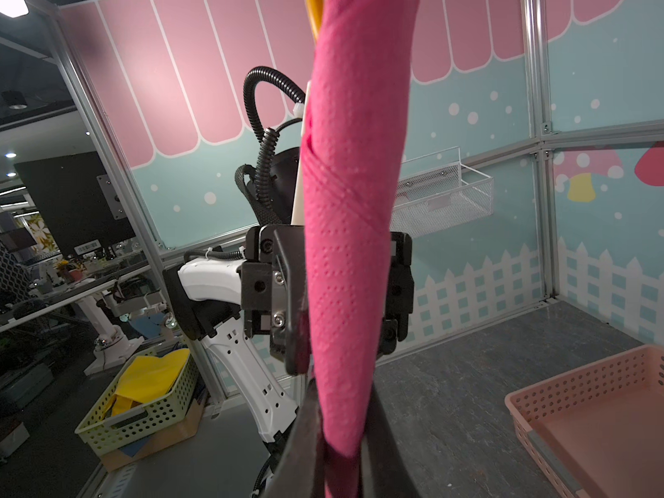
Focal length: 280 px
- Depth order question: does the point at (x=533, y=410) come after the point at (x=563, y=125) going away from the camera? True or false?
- False.
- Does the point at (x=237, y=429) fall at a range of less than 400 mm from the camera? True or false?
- False.
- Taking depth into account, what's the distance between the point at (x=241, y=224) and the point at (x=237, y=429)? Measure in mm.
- About 468 mm.
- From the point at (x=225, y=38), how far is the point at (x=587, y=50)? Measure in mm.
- About 782 mm.
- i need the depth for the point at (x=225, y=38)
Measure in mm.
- About 608 mm.
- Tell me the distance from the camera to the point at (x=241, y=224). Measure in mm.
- About 708 mm.
